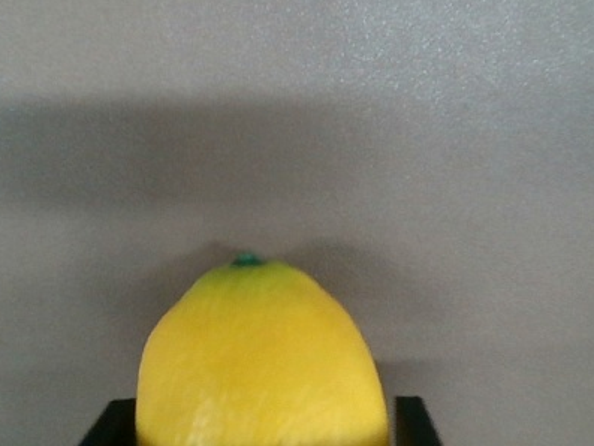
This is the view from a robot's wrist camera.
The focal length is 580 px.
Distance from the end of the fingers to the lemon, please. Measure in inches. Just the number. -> 1.9
